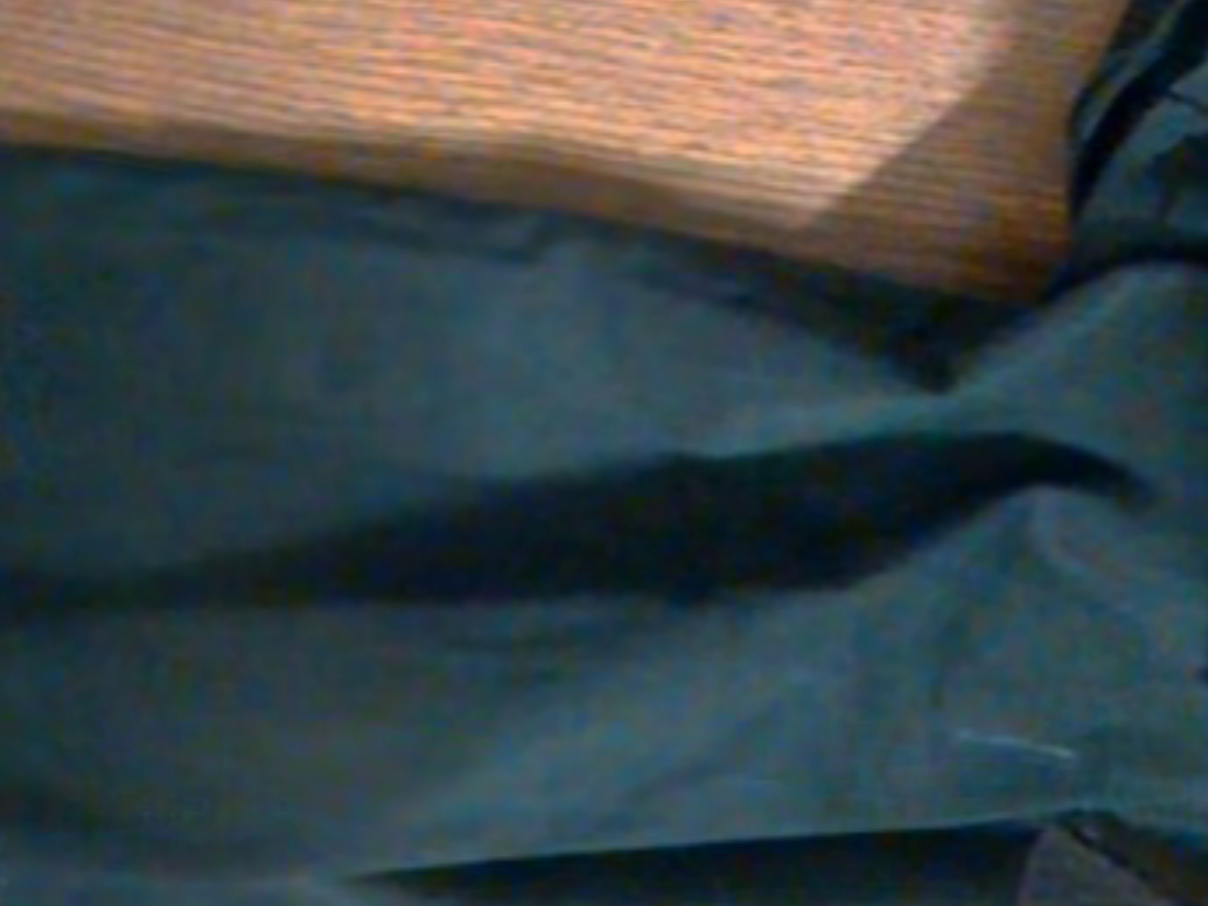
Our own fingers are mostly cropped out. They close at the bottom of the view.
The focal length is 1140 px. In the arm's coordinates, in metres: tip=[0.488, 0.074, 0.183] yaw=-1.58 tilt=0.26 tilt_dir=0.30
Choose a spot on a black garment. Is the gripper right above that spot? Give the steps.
Black garment: at (498, 599)
Going straight down, the gripper lands at: (566, 459)
Gap right in the image ≈ -0.017 m
Gap up in the image ≈ -0.035 m
Image right, in the arm's axes = (cos(yaw), sin(yaw)) = (cos(-1.58), sin(-1.58)) = (-0.009, -1.000)
Image up, in the arm's axes = (-sin(yaw), cos(yaw)) = (1.000, -0.009)
Move = gap right · image right + gap up · image up = -0.017 · (-0.009, -1.000) + (-0.035) · (1.000, -0.009) = (-0.035, 0.017) m
Target = tip + move = (0.488, 0.074) + (-0.035, 0.017) = (0.453, 0.091) m
Length of the move = √((-0.035)² + 0.017²) = 0.039 m
Lined up (within 0.02 m)? 0.039 ≥ 0.02, so no
